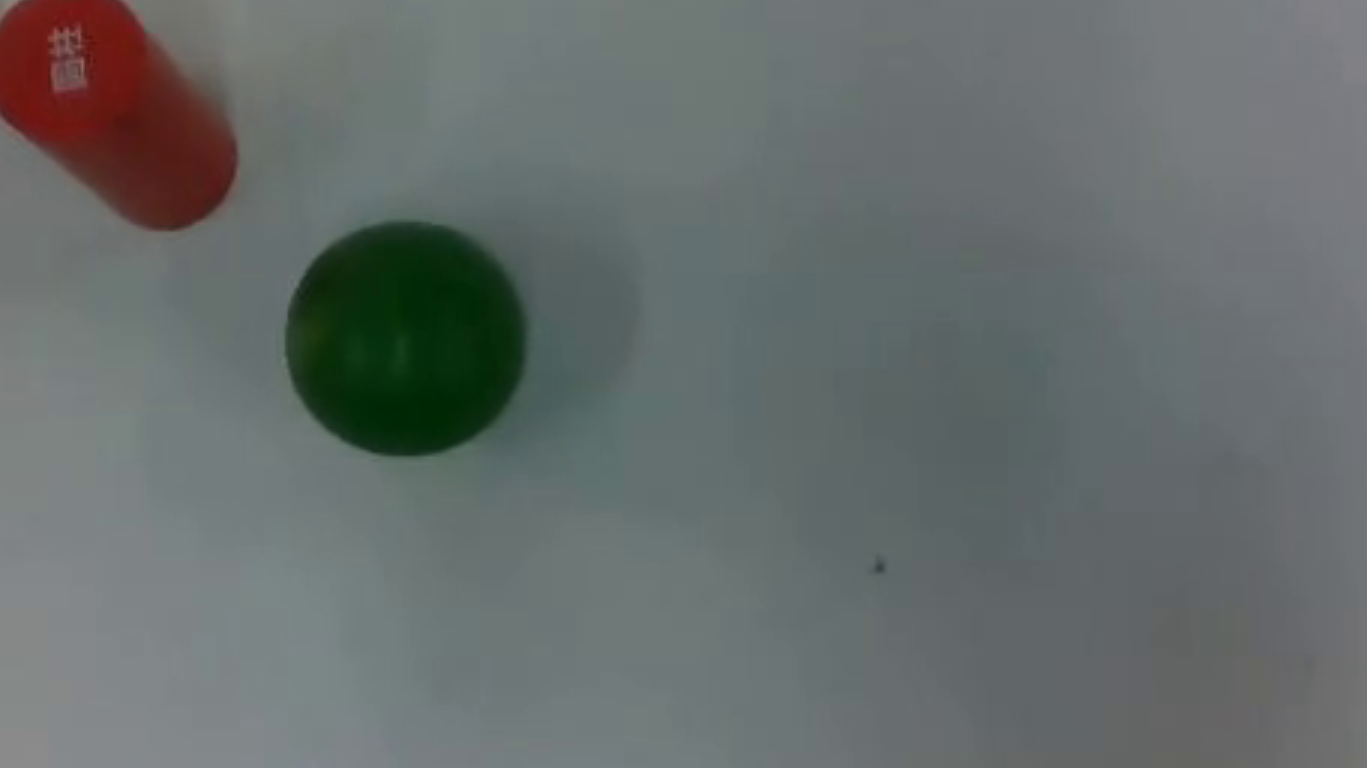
**Which side of the green ball would I tap, right or left as seen in the image, to move it farther from the cylinder near (82, 82)?**
Left.

**An instruction says 'move ___ from the cylinder near (82, 82) to reach the green ball' in the camera's view. Which word would make it wrong, right or left?**
Left.

**Turn the image a quarter turn anticlockwise: which of the green ball or the cylinder near (82, 82) is then nearer the left-hand edge?**
The cylinder.

